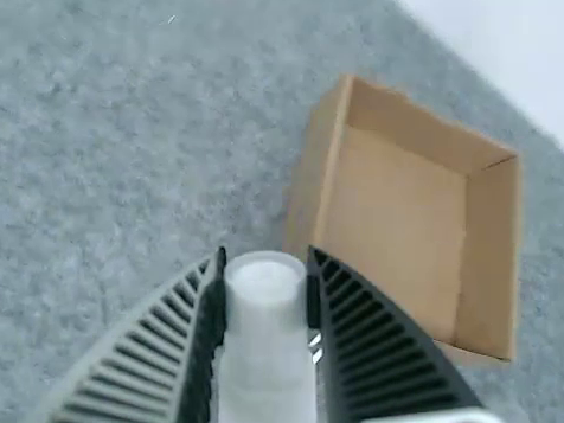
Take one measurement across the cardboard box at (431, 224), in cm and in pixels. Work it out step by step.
Actual span ~ 16.0 cm
Edges: (300, 160), (517, 267)
Apparent span = sqrt((517 - 300)**2 + (267 - 160)**2) = 242 px
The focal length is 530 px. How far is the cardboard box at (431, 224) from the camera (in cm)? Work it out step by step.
Depth = focal length * actual span / apparent span = 530 * 16.0 / 242 = 35.0 cm
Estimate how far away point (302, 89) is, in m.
0.347
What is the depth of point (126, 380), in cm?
8.9
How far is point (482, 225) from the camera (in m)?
0.380
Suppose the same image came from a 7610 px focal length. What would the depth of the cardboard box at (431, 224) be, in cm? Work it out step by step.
Depth = focal length * actual span / apparent span = 7610 * 16.0 / 242 = 503.1 cm
